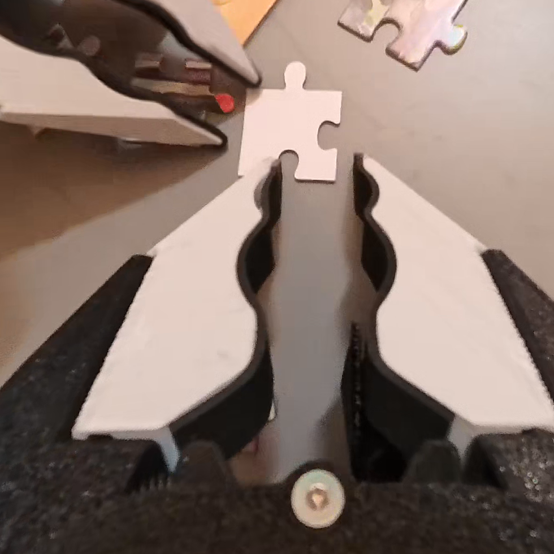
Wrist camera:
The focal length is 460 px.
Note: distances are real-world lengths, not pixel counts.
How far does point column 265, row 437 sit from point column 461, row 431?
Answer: 0.104 meters
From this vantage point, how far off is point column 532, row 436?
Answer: 0.063 meters
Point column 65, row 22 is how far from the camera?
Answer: 0.175 meters
